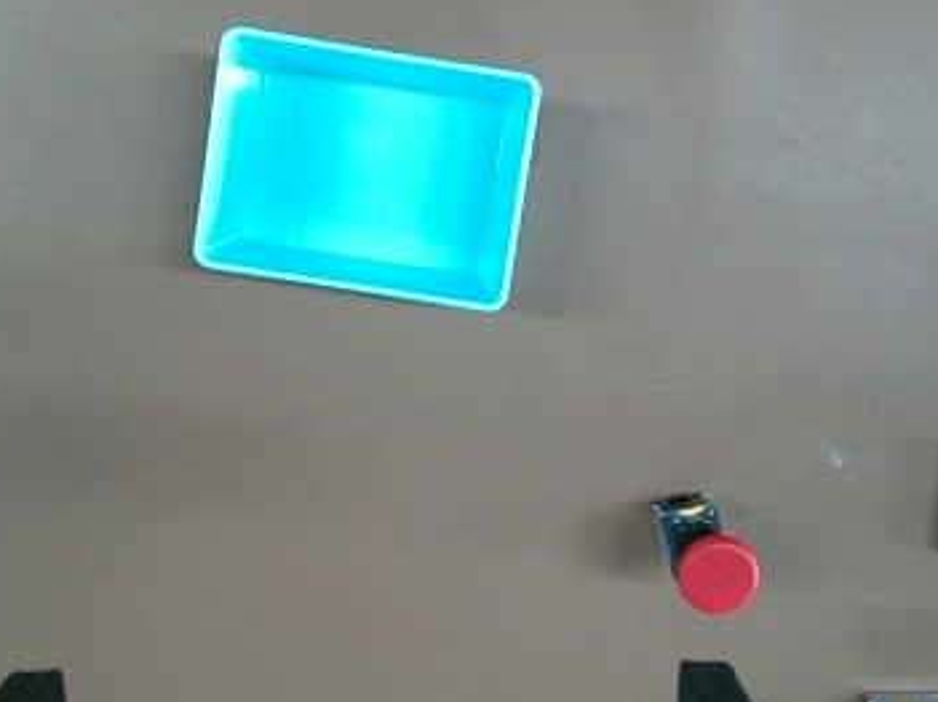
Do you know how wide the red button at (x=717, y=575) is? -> 0.039 m
